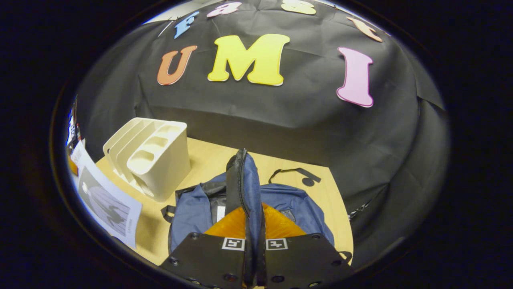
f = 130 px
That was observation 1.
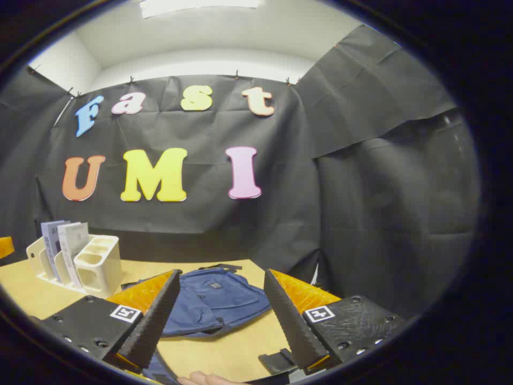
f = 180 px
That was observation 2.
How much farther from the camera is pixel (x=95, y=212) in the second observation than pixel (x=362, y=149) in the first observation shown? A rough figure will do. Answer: 5 inches
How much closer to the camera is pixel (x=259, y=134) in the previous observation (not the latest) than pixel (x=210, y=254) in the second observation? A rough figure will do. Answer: 10 inches
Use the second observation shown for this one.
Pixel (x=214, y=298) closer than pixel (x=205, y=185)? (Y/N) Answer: Y
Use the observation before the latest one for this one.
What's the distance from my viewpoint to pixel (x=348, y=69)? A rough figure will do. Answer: approx. 13 inches
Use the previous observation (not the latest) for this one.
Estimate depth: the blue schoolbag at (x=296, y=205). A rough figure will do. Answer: approx. 12 inches
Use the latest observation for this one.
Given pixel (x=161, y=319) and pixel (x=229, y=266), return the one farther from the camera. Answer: pixel (x=229, y=266)
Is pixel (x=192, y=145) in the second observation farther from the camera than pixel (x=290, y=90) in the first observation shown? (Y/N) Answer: Y
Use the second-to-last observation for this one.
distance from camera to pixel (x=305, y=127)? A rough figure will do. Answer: approx. 21 inches
